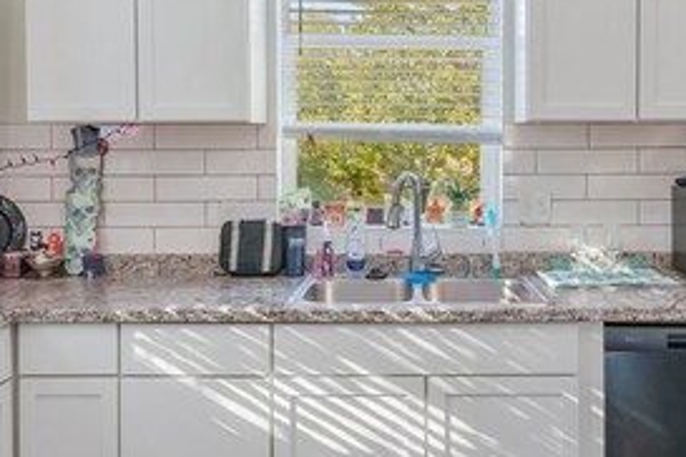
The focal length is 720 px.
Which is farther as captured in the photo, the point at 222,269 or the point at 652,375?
the point at 222,269

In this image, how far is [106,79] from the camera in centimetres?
246

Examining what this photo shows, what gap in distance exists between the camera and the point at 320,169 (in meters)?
2.81

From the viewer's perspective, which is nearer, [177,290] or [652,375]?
[652,375]

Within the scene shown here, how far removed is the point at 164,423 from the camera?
221 centimetres

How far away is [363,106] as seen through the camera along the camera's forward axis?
2777 millimetres

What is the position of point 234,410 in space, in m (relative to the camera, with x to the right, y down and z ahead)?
(-0.30, 0.51, 2.18)

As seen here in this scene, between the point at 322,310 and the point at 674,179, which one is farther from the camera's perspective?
the point at 674,179

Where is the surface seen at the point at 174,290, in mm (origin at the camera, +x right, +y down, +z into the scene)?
(-537, 189, 2468)

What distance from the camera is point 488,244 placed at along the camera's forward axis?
2.68 m

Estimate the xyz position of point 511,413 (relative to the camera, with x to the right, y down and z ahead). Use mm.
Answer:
(497, 527, 2103)

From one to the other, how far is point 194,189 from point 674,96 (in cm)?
176

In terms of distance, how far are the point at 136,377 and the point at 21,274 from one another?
82cm

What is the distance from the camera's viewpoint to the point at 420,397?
213 cm

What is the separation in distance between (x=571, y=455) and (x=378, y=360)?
2.05 feet

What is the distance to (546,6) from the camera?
2284 mm

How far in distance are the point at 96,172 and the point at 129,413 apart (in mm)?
962

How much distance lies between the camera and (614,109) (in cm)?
231

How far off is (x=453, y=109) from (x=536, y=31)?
52 centimetres

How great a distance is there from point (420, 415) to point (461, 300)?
1.91 ft

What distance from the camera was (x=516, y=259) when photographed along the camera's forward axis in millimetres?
2664
